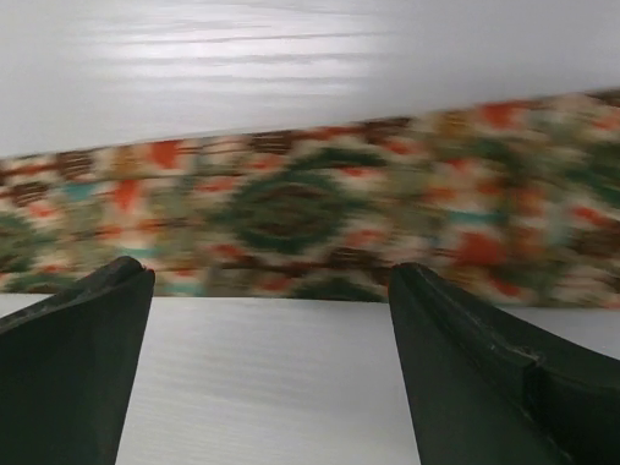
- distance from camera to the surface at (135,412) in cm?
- It's about 21.3 cm away.
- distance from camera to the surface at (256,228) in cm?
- It's about 18.3 cm away.
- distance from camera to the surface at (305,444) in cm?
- It's about 20.9 cm away.
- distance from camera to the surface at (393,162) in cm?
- It's about 17.6 cm away.
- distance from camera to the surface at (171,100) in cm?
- It's about 18.1 cm away.
